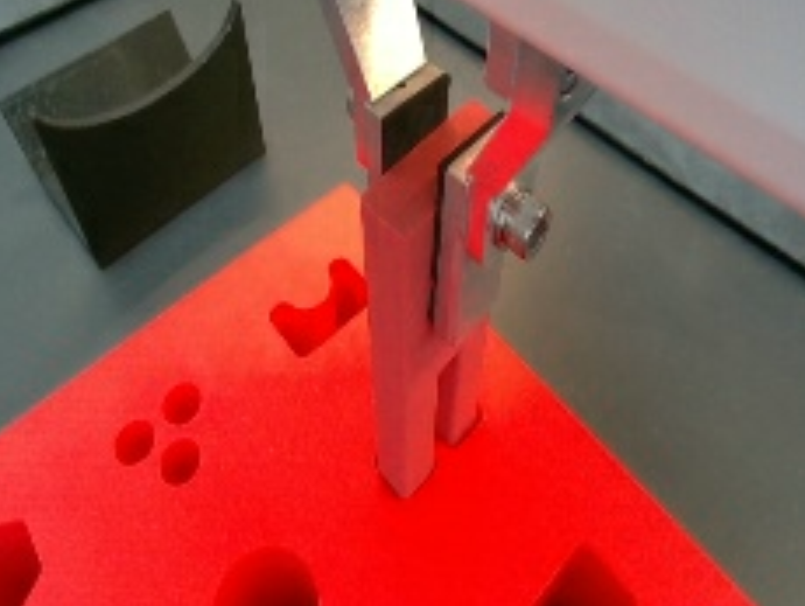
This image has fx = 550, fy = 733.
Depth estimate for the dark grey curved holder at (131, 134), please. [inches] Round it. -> approx. 11 in
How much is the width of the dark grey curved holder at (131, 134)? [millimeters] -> approx. 139 mm
